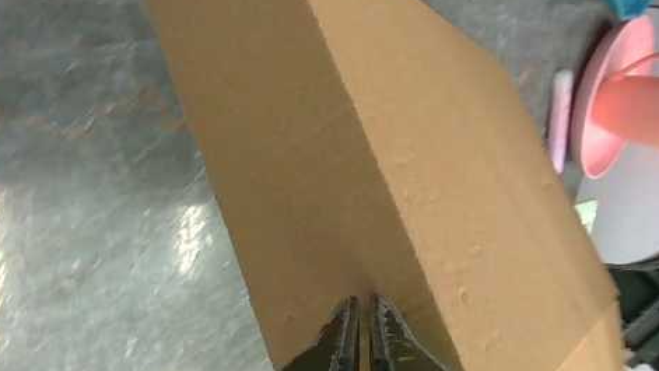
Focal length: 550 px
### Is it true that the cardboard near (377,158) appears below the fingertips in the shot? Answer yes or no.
No.

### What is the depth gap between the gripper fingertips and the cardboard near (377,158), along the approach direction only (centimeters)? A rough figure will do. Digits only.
3

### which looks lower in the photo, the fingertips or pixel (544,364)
Pixel (544,364).

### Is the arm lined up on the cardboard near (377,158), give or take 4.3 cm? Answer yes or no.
Yes.

